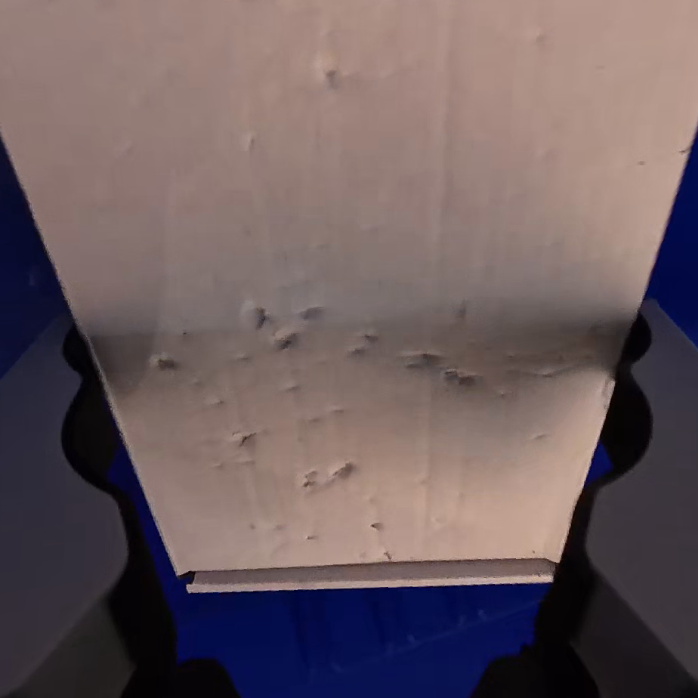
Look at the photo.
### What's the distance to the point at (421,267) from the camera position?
~4.2 inches

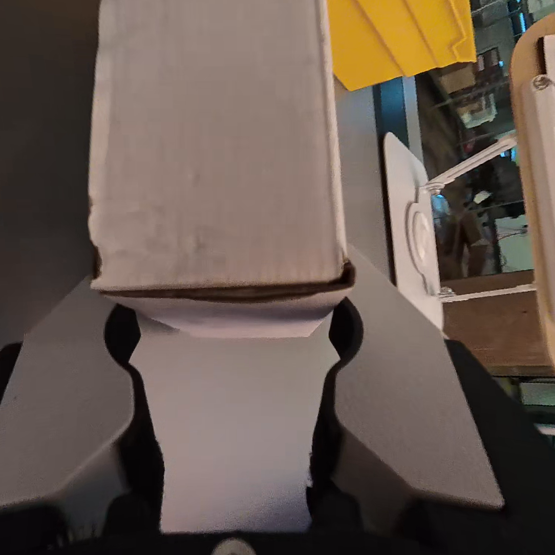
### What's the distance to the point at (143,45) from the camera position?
~3.6 inches

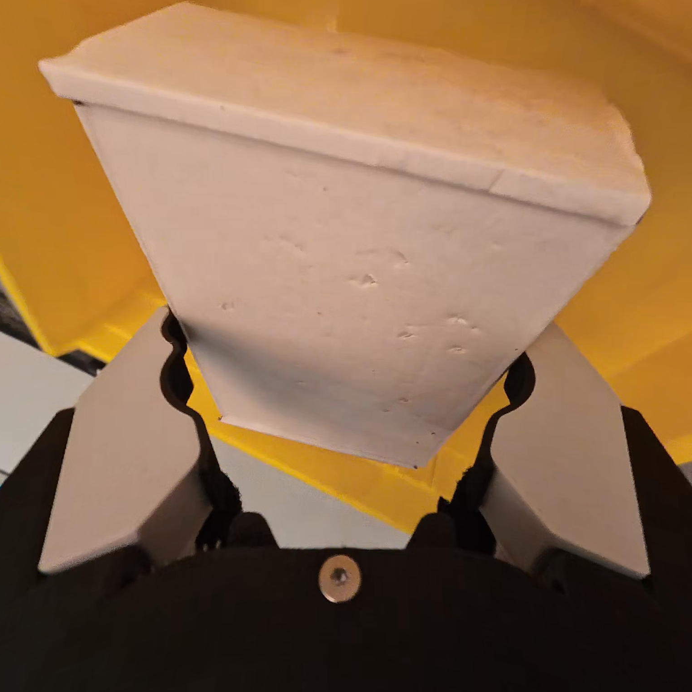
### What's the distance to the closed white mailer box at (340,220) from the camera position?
~2.9 inches

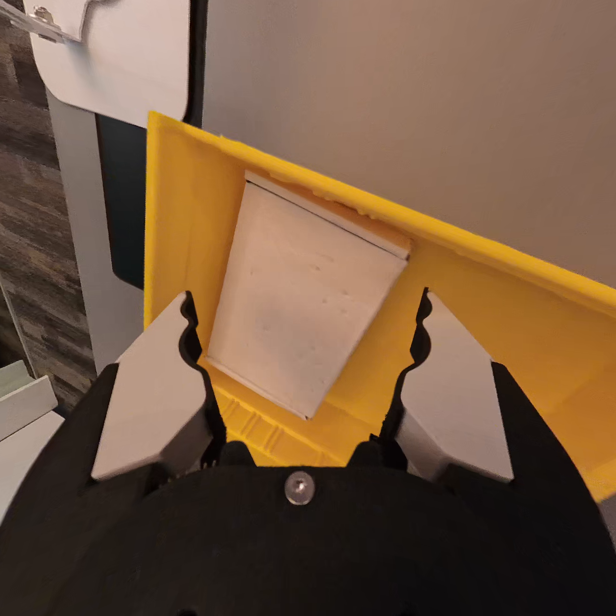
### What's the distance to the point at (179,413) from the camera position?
~2.7 inches

